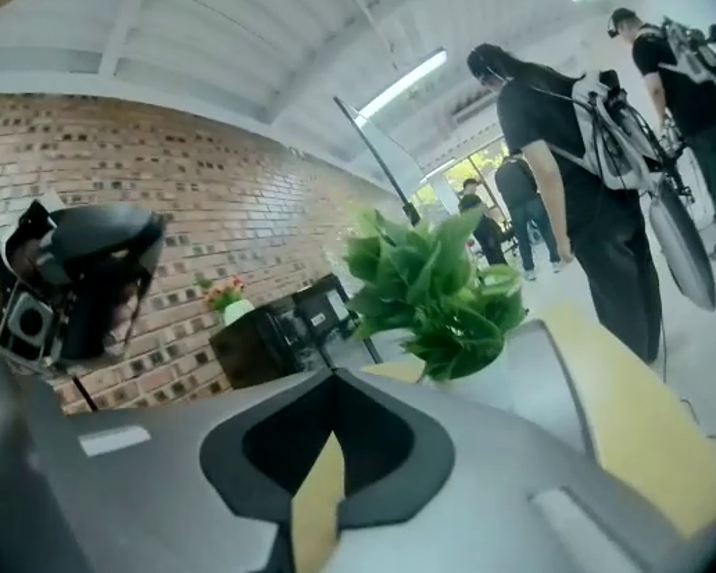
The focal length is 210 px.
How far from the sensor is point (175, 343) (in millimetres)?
580

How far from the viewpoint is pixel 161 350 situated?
1.742 feet

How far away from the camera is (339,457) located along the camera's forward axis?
301mm

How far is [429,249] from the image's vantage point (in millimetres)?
195

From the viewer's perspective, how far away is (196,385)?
23.13 inches

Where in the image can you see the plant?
(439, 286)
